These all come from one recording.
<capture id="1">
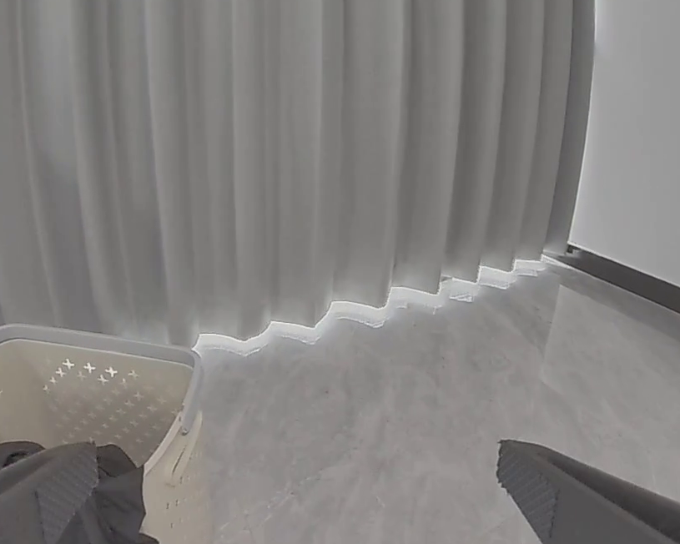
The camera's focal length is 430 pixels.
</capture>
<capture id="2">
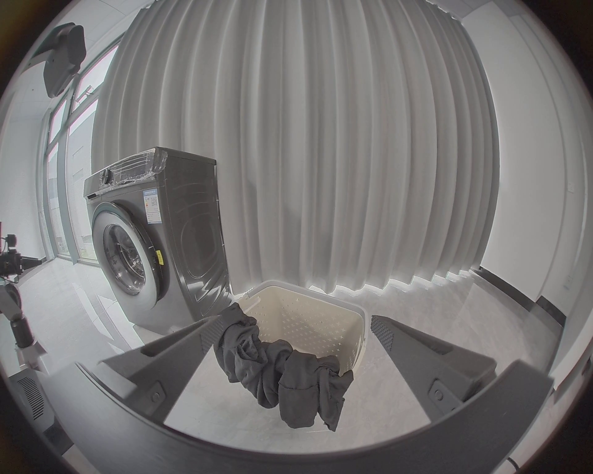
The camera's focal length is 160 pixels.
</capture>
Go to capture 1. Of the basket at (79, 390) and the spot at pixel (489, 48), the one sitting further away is the spot at pixel (489, 48).
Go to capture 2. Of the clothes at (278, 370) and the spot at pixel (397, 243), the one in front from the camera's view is the clothes at (278, 370).
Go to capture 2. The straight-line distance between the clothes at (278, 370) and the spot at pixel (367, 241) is 32 inches.
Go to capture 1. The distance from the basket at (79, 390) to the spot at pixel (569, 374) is 45 inches.
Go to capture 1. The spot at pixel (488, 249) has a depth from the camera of 63 inches.
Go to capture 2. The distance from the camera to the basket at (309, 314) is 21 inches.
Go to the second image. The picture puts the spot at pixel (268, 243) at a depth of 36 inches.
